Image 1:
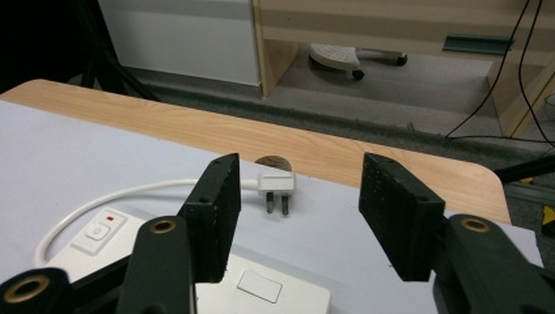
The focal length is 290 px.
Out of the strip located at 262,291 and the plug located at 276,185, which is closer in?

The strip

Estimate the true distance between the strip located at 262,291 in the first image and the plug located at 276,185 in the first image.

0.09 m

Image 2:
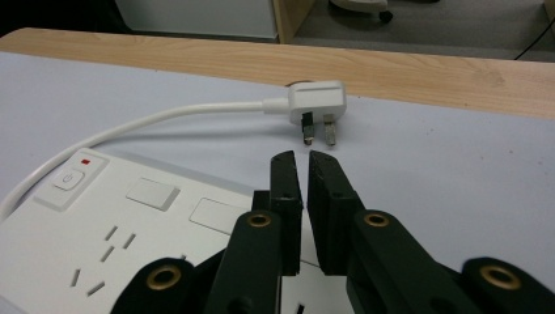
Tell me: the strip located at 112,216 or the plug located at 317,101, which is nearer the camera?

The strip

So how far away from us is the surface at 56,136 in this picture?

0.24 m

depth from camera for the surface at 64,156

0.22 m

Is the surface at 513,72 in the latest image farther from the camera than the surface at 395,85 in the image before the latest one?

Nope

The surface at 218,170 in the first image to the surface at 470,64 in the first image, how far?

2.22 m

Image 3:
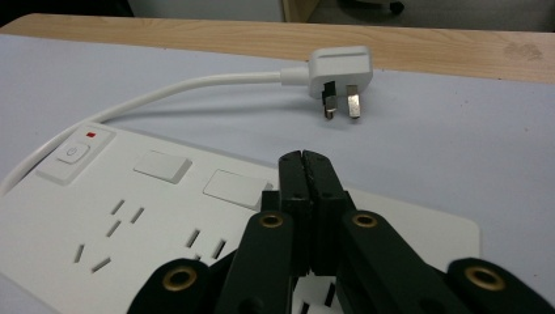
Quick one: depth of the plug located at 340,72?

0.16 m

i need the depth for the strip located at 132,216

0.13 m

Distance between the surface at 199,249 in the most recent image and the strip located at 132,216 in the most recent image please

0.04 m

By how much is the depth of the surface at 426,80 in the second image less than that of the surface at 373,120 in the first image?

1.18 m

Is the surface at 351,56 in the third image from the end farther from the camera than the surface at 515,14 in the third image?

Yep

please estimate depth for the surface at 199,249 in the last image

0.11 m

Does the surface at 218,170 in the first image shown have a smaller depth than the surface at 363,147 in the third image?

Yep

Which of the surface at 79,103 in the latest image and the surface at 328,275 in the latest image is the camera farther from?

The surface at 79,103 in the latest image

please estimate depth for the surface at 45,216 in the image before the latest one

0.16 m

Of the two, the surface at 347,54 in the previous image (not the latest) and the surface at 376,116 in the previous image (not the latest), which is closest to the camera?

The surface at 376,116 in the previous image (not the latest)

